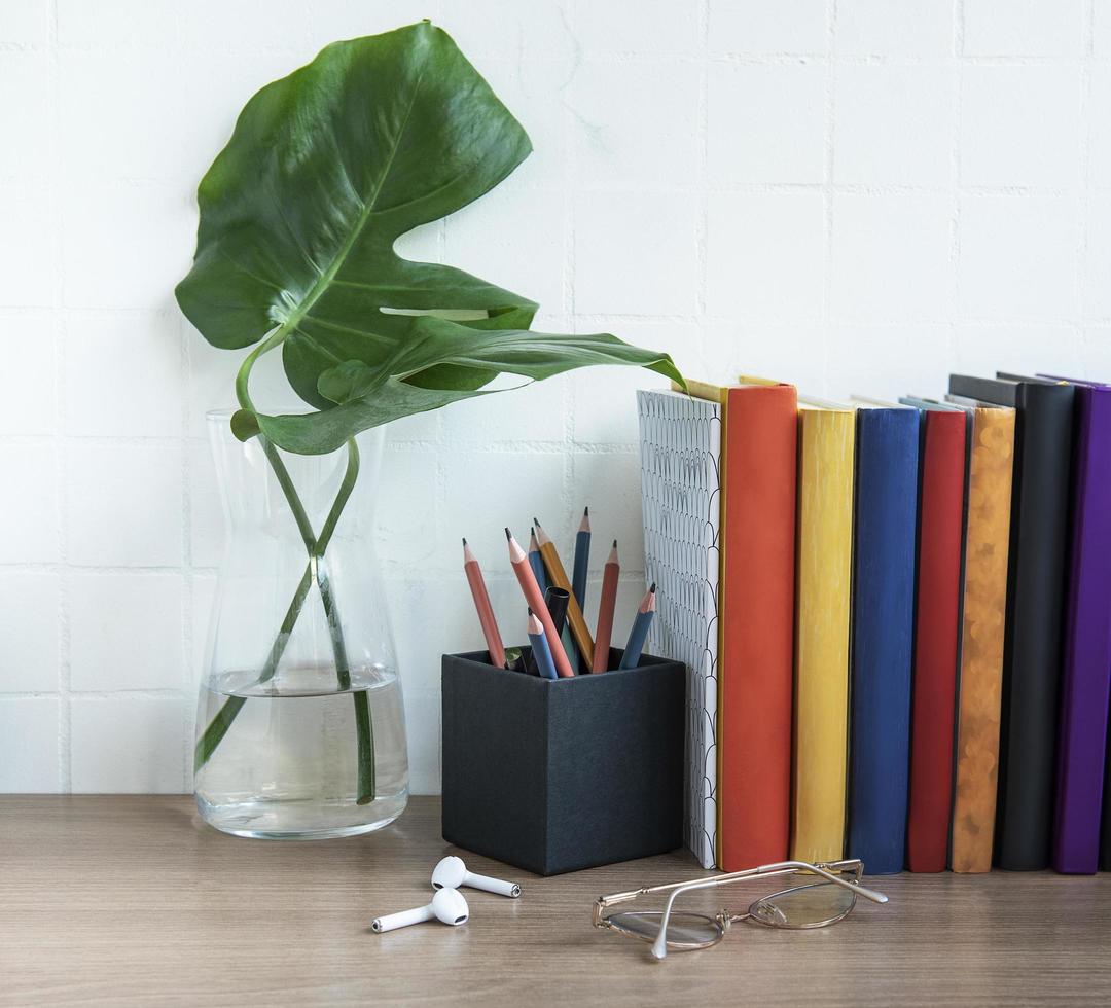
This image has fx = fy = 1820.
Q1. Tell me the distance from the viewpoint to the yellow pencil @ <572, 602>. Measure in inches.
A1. About 34.6 in.

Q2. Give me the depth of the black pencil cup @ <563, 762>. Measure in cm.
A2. About 82.4 cm.

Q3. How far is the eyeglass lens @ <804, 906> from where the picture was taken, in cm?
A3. About 80.1 cm.

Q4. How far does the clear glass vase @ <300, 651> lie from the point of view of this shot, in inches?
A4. About 35.0 in.

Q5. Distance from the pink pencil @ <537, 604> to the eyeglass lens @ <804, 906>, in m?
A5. About 0.182 m.

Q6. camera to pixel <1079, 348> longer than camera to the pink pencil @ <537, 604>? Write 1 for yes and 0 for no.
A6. 1

